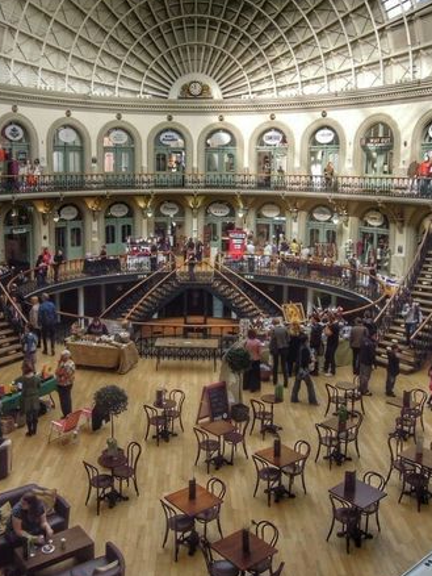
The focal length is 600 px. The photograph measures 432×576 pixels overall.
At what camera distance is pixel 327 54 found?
3228cm

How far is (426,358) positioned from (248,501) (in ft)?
31.9

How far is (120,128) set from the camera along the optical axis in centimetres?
3453

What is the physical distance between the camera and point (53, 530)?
946cm

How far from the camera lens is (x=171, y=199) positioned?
3623 cm

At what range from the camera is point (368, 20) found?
96.7 feet

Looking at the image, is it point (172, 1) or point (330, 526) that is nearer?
point (330, 526)

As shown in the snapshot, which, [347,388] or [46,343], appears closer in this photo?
[347,388]

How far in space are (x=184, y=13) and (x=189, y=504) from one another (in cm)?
3235

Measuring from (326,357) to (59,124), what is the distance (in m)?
21.2

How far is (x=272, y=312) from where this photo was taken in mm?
26813

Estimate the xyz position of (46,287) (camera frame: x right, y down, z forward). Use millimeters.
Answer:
(-7538, -34, 26193)

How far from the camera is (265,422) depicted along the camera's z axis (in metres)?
14.5

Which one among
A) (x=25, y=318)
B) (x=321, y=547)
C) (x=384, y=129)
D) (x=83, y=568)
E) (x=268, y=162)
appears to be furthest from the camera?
(x=268, y=162)

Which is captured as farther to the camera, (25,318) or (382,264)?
(382,264)

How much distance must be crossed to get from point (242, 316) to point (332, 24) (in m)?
16.8

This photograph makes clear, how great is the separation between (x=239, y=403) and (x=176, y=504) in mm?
5277

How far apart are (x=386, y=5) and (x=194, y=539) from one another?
87.8 feet

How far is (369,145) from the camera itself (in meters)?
30.5

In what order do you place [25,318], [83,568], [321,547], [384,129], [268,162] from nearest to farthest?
[83,568]
[321,547]
[25,318]
[384,129]
[268,162]

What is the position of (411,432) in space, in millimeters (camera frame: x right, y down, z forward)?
(4403, 3226, 13927)

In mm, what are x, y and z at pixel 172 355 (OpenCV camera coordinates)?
(-1415, 2175, 19415)

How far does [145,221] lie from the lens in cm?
3580
